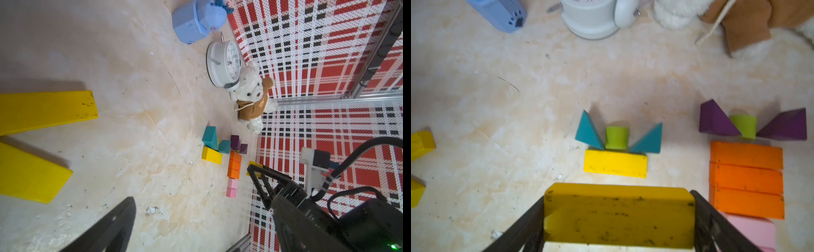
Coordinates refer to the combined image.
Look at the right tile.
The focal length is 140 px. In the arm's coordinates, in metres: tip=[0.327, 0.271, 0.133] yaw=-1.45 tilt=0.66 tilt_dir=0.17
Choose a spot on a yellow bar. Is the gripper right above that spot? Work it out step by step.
Yellow bar: at (618, 220)
Spot straight below the gripper: (614, 204)
Gap right in the picture ≈ 0.003 m
Gap up in the picture ≈ -0.001 m
Picture right, in the arm's axes = (cos(yaw), sin(yaw)) = (cos(-1.45), sin(-1.45)) = (0.121, -0.993)
Picture up, in the arm's axes = (-sin(yaw), cos(yaw)) = (0.993, 0.121)
Move = gap right * picture right + gap up * picture up = 0.003 * (0.121, -0.993) + (-0.001) * (0.993, 0.121) = (-0.001, -0.003) m
Target = tip + move = (0.327, 0.271) + (-0.001, -0.003) = (0.326, 0.268) m
Length of the move = sqrt((-0.001)^2 + (-0.003)^2) = 0.003 m
Lined up (within 0.02 m)? 0.003 < 0.02, so yes
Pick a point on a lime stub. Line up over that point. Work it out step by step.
Lime stub: at (743, 126)
Spot straight below the gripper: (614, 204)
Gap right in the picture ≈ 0.179 m
Gap up in the picture ≈ 0.068 m
Picture right, in the arm's axes = (cos(yaw), sin(yaw)) = (cos(-1.45), sin(-1.45)) = (0.121, -0.993)
Picture up, in the arm's axes = (-sin(yaw), cos(yaw)) = (0.993, 0.121)
Move = gap right * picture right + gap up * picture up = 0.179 * (0.121, -0.993) + 0.068 * (0.993, 0.121) = (0.089, -0.170) m
Target = tip + move = (0.327, 0.271) + (0.089, -0.170) = (0.416, 0.101) m
Length of the move = sqrt(0.089^2 + (-0.170)^2) = 0.192 m
Lined up before the move (within 0.02 m)? 0.192 >= 0.02, so no
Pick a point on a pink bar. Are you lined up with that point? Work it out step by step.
Pink bar: at (753, 231)
Spot straight below the gripper: (614, 204)
Gap right in the picture ≈ 0.178 m
Gap up in the picture ≈ -0.059 m
Picture right, in the arm's axes = (cos(yaw), sin(yaw)) = (cos(-1.45), sin(-1.45)) = (0.121, -0.993)
Picture up, in the arm's axes = (-sin(yaw), cos(yaw)) = (0.993, 0.121)
Move = gap right * picture right + gap up * picture up = 0.178 * (0.121, -0.993) + (-0.059) * (0.993, 0.121) = (-0.037, -0.184) m
Target = tip + move = (0.327, 0.271) + (-0.037, -0.184) = (0.290, 0.087) m
Length of the move = sqrt((-0.037)^2 + (-0.184)^2) = 0.188 m
Lined up (within 0.02 m)? 0.188 >= 0.02, so no
